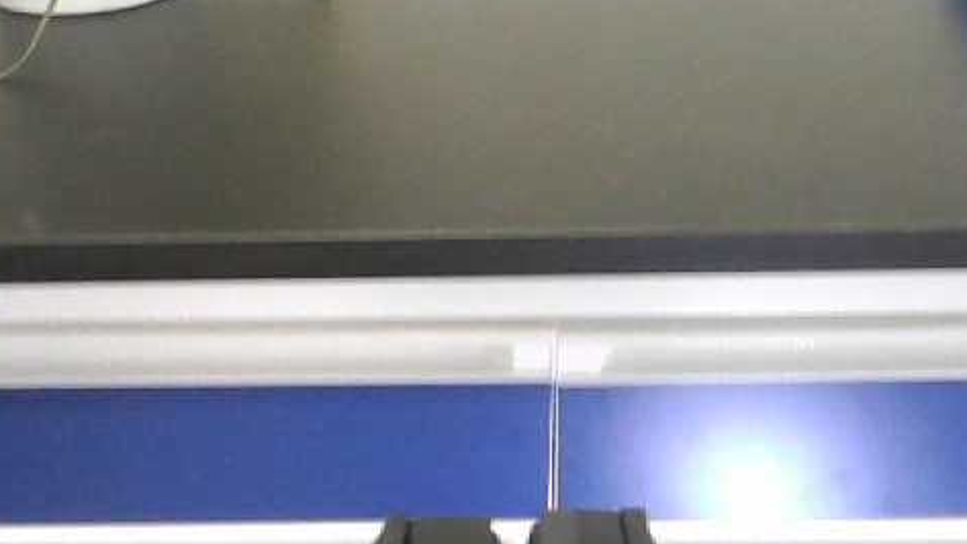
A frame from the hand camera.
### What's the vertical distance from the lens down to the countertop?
224 mm

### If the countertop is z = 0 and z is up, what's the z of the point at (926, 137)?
0 mm

